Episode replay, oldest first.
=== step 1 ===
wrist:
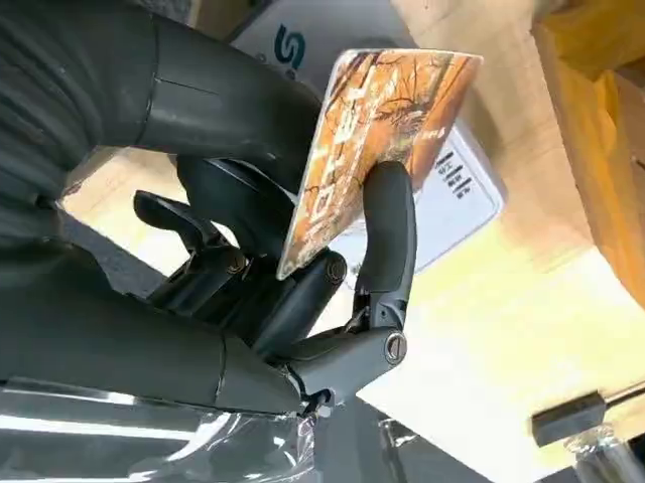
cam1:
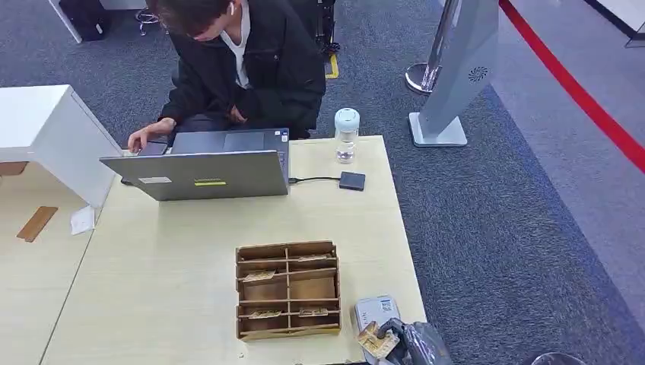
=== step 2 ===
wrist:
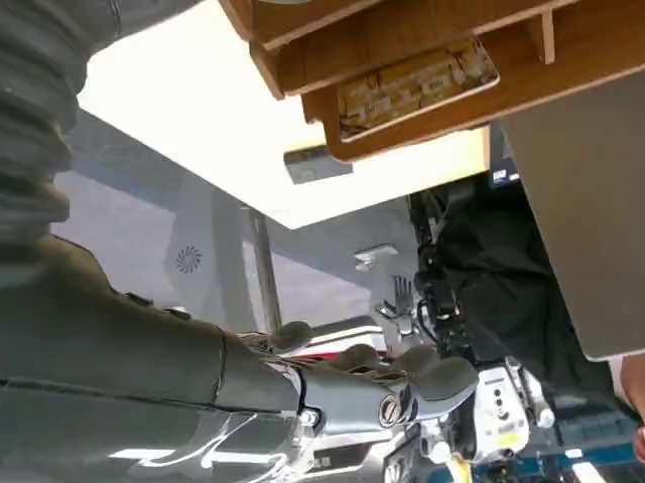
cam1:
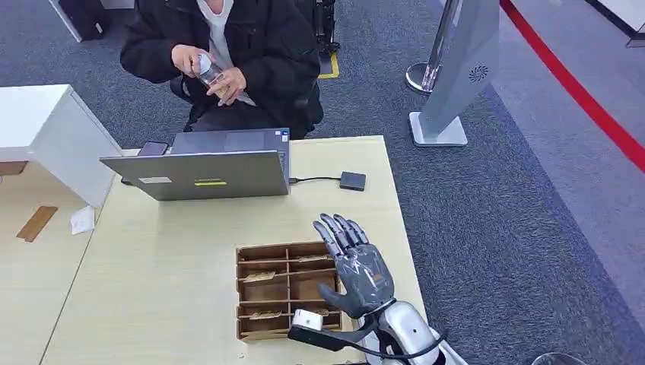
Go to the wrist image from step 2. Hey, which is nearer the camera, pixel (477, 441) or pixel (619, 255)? pixel (619, 255)
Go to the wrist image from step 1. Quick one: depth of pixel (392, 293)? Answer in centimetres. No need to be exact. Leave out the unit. 13
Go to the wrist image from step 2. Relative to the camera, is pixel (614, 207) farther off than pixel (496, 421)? no
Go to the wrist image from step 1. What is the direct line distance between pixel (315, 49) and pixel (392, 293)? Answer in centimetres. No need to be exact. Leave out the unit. 11
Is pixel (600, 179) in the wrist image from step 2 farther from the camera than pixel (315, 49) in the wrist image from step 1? yes
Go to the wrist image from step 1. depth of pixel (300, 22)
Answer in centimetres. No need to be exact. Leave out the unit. 18
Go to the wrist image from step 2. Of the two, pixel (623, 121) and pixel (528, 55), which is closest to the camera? pixel (528, 55)
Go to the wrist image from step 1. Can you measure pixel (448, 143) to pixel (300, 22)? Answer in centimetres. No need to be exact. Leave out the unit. 8
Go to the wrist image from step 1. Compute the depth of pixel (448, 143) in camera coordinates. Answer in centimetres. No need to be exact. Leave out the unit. 20
